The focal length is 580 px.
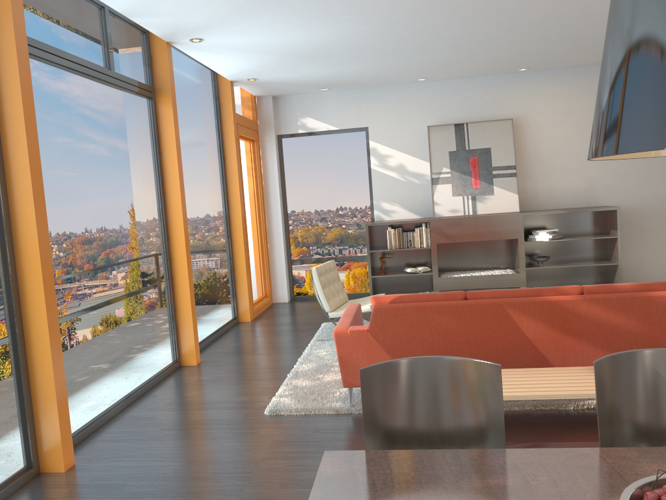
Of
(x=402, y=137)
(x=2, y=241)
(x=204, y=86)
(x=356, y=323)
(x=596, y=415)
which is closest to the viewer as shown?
(x=2, y=241)

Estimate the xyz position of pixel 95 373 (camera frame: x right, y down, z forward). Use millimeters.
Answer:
(-1770, 955, 4294)

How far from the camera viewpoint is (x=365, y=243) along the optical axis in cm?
889

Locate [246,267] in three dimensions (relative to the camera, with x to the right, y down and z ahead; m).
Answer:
(-1.14, 0.30, 7.64)

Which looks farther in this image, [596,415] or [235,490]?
[596,415]

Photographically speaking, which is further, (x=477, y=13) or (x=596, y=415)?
(x=477, y=13)

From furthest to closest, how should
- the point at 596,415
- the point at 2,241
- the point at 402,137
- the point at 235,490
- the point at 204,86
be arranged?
the point at 402,137, the point at 204,86, the point at 596,415, the point at 2,241, the point at 235,490

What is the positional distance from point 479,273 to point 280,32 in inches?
169

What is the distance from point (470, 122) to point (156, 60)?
462cm

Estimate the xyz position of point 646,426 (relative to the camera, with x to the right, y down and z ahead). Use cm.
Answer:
(106, 61, 195)

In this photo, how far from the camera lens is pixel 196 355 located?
573 centimetres

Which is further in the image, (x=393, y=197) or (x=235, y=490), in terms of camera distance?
(x=393, y=197)

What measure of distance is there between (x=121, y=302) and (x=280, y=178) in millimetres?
4560

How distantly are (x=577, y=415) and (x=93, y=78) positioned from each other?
14.1ft

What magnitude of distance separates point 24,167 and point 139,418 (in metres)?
2.06

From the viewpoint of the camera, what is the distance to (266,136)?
8.73 meters

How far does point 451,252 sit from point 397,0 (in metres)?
4.00

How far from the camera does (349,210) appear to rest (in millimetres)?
8879

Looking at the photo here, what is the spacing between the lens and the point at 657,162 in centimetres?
816

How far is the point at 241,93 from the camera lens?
8276 mm

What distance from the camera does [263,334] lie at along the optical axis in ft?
22.4

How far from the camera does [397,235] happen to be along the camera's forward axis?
809 cm

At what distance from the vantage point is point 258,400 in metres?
4.59
